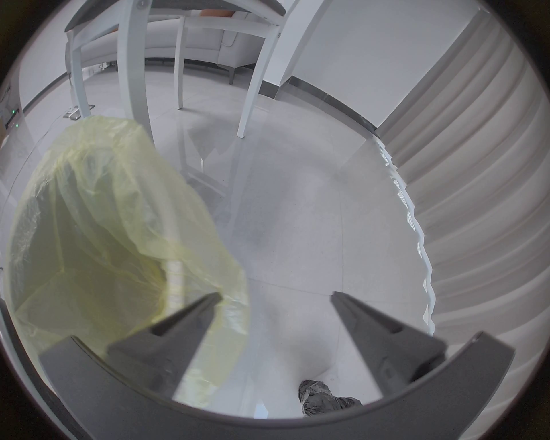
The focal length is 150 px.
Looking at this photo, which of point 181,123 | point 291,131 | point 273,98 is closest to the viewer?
point 181,123

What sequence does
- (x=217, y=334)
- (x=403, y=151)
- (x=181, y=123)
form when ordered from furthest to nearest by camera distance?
(x=403, y=151), (x=181, y=123), (x=217, y=334)

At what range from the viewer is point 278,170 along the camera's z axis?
49.5 cm

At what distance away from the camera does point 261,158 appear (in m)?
0.494

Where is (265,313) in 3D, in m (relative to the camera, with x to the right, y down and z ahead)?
(-0.021, 0.200, 0.286)

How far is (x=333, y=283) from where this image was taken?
37.6 centimetres

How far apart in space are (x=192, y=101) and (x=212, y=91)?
0.623ft

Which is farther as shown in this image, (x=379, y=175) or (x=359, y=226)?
(x=379, y=175)

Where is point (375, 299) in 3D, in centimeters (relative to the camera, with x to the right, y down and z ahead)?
(33.8, 26.5, 40.1)

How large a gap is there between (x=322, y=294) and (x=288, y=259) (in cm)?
13.4

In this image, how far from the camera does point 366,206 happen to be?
0.608 meters

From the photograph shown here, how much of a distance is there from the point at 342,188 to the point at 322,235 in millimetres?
282

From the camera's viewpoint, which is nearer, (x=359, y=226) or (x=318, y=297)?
(x=318, y=297)

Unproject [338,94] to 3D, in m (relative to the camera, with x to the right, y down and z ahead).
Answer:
(0.656, -1.288, 1.157)

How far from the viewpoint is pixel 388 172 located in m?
0.993

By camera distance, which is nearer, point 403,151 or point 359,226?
point 359,226

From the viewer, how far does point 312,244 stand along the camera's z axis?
1.344 ft

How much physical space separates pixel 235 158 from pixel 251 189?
133 mm

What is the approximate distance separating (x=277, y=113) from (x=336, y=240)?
736 mm

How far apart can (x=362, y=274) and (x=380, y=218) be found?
0.348 metres

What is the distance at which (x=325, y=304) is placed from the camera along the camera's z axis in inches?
13.39

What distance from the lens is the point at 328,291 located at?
0.360m

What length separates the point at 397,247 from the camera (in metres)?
0.577
